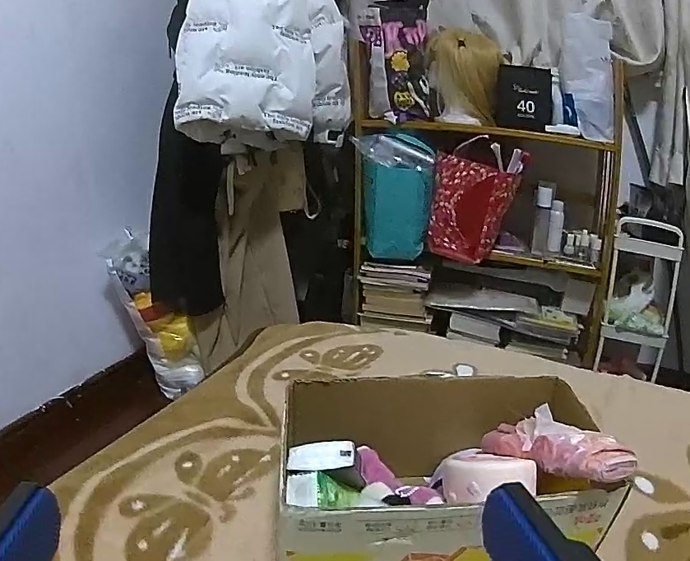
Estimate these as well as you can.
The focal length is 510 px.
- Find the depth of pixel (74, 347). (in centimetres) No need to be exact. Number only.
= 121
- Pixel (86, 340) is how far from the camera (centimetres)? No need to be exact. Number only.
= 124
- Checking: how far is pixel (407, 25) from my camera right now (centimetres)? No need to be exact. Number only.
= 117
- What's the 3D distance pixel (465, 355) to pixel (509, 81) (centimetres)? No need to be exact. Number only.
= 81
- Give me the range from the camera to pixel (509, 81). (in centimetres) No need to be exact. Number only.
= 118
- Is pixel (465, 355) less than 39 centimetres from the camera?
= nope
